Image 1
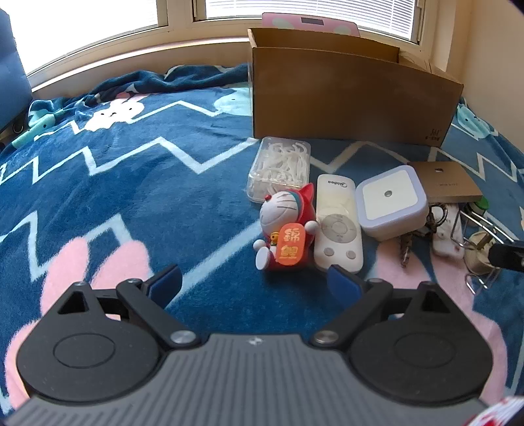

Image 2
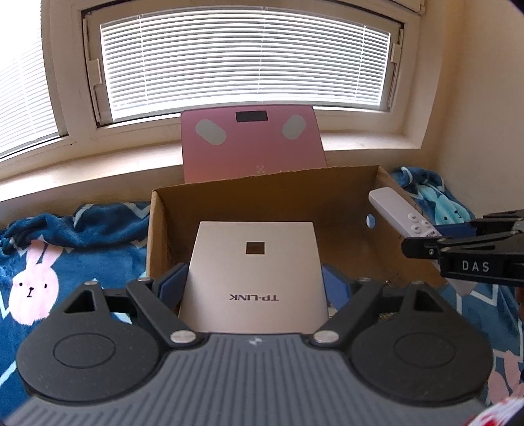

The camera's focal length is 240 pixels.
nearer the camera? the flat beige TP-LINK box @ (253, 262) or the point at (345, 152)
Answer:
flat beige TP-LINK box @ (253, 262)
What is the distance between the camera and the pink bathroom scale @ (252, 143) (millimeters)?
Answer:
425
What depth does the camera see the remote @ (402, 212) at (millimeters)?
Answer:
210
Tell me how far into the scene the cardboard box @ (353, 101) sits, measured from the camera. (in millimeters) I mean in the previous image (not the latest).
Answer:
281
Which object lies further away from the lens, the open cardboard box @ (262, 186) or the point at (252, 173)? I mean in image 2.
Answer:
point at (252, 173)
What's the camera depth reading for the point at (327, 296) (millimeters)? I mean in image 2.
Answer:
126
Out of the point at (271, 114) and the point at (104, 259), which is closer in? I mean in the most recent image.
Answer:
point at (104, 259)
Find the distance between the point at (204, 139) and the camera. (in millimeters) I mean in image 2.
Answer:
411
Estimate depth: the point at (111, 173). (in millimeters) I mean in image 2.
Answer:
389
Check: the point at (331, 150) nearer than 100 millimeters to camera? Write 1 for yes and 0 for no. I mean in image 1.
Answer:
0
